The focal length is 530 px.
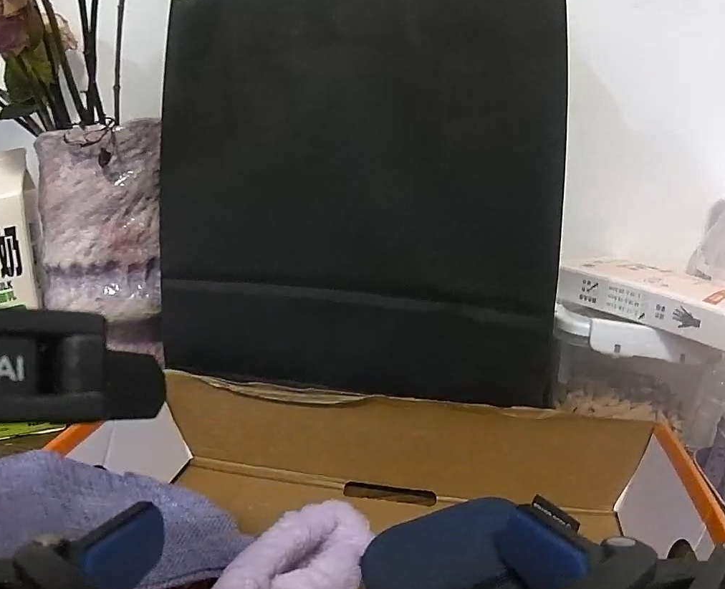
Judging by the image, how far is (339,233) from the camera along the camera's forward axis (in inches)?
12.12

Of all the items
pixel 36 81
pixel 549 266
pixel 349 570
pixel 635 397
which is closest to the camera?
pixel 349 570

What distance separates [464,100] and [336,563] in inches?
9.09

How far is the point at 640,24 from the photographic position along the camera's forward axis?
1.066 feet

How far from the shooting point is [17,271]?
344 millimetres

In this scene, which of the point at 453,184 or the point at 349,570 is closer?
the point at 349,570

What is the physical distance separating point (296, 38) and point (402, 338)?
0.623ft

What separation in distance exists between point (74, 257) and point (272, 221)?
15.0cm

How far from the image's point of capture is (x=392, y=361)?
0.313m

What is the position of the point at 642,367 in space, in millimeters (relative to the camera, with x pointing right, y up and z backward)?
(169, -38, -288)

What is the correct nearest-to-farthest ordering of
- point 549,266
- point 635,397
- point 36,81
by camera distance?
point 549,266, point 635,397, point 36,81

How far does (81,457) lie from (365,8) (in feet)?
0.963

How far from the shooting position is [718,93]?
319 mm

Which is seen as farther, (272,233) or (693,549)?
(272,233)

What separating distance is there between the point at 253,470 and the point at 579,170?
0.316 metres

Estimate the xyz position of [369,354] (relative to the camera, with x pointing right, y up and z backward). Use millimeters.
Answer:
(4, -36, -316)

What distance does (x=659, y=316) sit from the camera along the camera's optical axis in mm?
264

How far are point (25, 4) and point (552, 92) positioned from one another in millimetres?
314

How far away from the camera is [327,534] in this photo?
20.3cm

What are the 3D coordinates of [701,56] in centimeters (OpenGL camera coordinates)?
(25.6, 19.3, -31.6)

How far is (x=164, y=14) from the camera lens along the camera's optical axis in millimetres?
411

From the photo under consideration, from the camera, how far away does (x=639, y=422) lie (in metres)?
0.277

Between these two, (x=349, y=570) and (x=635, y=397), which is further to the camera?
(x=635, y=397)
